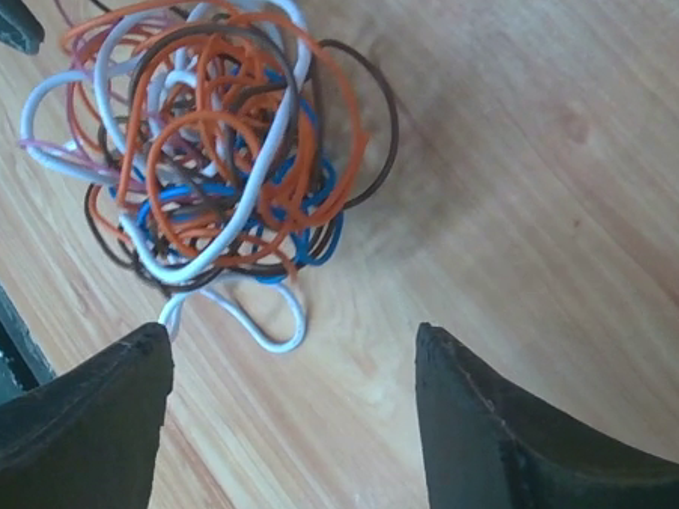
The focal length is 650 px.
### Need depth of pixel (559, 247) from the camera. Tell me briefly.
The depth of pixel (559, 247) is 15.0 centimeters.

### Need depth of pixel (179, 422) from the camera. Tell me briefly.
The depth of pixel (179, 422) is 26.0 centimeters.

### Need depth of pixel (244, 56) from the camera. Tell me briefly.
The depth of pixel (244, 56) is 14.8 centimeters.

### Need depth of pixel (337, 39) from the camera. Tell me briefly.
The depth of pixel (337, 39) is 17.1 centimeters.

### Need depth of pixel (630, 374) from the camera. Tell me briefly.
The depth of pixel (630, 374) is 14.7 centimeters.

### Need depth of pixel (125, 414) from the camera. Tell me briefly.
The depth of pixel (125, 414) is 11.0 centimeters.

